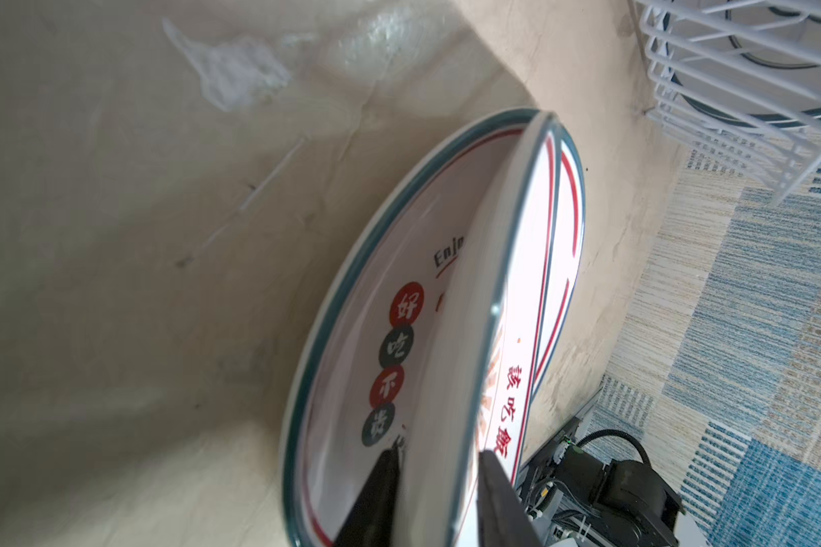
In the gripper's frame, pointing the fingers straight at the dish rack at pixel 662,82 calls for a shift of 16.6cm to the right and 9.6cm up.
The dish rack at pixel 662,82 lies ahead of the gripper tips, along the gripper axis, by 22.9cm.
